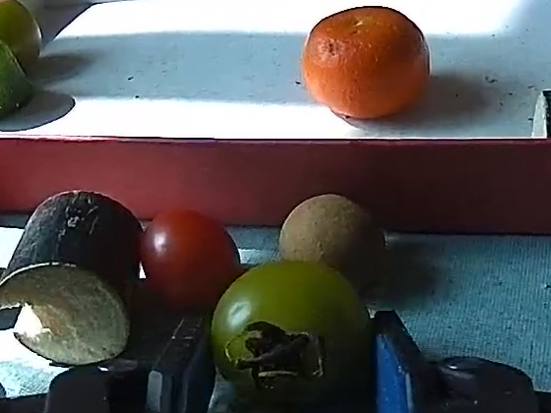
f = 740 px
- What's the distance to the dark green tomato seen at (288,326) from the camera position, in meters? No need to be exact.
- 0.13 m or so.
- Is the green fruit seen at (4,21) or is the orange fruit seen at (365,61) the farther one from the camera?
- The green fruit, by depth.
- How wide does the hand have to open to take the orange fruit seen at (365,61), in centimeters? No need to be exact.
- I'd estimate 4 cm.
